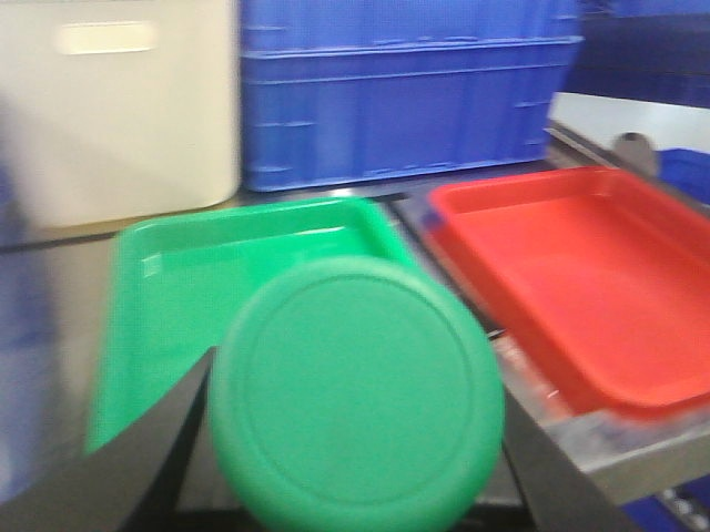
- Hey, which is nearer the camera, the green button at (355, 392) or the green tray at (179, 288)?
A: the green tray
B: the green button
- B: the green button
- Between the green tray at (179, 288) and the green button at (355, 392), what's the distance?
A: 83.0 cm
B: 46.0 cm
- B: 46.0 cm
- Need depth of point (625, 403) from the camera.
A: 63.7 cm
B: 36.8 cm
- B: 36.8 cm
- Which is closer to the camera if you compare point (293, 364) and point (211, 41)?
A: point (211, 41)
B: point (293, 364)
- B: point (293, 364)
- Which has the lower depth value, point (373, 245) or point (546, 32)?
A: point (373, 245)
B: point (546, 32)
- A: point (373, 245)
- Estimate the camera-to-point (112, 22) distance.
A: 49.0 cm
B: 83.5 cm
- A: 49.0 cm
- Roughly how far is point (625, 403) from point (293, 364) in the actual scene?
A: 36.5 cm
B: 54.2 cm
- A: 36.5 cm
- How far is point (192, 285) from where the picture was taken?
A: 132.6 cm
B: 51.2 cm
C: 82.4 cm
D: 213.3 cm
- B: 51.2 cm
